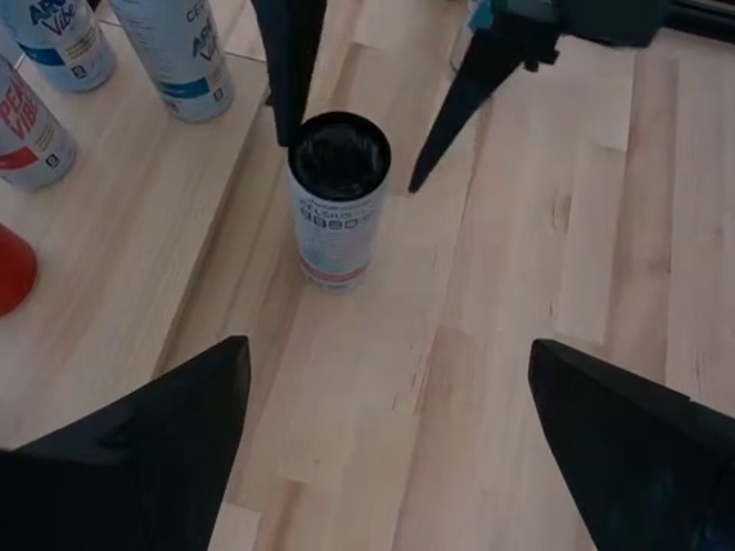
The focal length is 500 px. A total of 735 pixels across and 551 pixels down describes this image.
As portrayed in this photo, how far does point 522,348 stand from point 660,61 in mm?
340

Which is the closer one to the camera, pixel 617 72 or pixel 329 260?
pixel 329 260

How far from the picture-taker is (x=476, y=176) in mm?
442

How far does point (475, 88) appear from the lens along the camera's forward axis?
0.188 metres

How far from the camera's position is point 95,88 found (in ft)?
1.278

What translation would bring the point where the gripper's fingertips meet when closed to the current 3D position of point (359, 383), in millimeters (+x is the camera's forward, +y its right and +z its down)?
(266, -15, 62)

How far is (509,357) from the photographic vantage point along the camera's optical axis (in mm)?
391

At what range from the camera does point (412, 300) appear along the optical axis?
40.0 cm

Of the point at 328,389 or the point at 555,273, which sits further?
the point at 555,273

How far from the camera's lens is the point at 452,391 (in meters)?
0.379

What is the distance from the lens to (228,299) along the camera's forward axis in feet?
1.277

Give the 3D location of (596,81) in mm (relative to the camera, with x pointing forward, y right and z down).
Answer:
(487, 224, -189)

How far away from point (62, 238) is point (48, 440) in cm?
34.2

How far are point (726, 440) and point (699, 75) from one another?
0.565 metres

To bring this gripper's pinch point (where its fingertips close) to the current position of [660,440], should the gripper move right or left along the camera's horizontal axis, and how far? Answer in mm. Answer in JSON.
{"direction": "right", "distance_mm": 34}

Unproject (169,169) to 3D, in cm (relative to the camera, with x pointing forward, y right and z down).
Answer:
(37.3, -15.0, -8.1)

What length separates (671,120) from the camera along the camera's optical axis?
1.572 feet

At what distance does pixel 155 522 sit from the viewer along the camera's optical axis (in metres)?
0.060

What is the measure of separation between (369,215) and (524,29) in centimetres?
12.7

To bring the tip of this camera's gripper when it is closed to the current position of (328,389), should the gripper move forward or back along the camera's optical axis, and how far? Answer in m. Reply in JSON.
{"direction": "forward", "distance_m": 0.263}

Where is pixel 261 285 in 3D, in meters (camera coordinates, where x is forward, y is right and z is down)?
(0.395, -0.085, 0.008)

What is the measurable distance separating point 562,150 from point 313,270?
26.4cm

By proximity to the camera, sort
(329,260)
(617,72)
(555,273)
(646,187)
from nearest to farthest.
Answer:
(329,260) → (555,273) → (646,187) → (617,72)

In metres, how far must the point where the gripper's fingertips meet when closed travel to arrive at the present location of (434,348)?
0.285

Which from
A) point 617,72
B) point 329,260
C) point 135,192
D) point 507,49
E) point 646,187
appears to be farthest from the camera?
point 617,72

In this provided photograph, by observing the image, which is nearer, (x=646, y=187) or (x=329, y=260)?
(x=329, y=260)

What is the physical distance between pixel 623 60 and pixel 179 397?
0.564 metres
